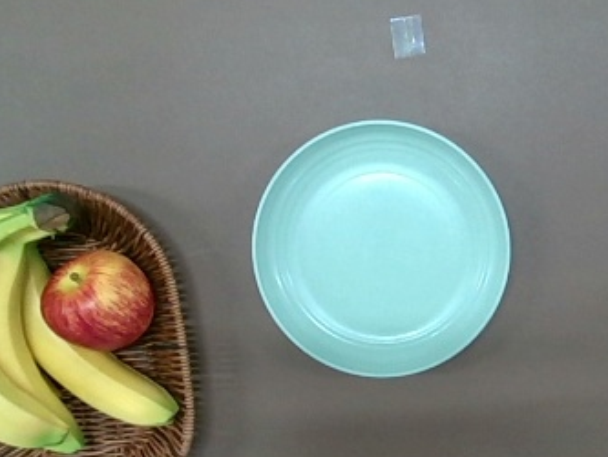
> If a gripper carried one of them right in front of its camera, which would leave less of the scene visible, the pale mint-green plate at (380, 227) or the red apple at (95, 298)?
the pale mint-green plate
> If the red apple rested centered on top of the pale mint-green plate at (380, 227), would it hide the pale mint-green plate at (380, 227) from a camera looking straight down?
no
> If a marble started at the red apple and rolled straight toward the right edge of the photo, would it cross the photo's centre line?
yes
